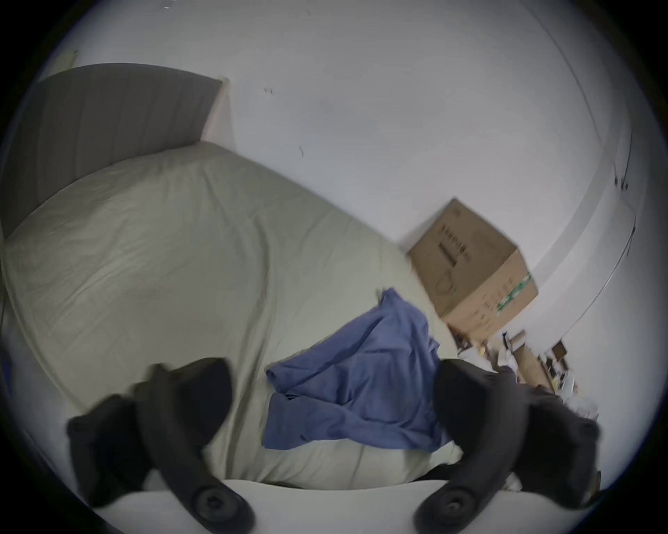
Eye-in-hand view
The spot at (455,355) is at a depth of seventy centimetres.
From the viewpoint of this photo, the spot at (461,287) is eighty centimetres away.
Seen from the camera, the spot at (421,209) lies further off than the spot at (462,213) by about seventeen centimetres.
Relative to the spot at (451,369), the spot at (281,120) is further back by seventy-seven centimetres.
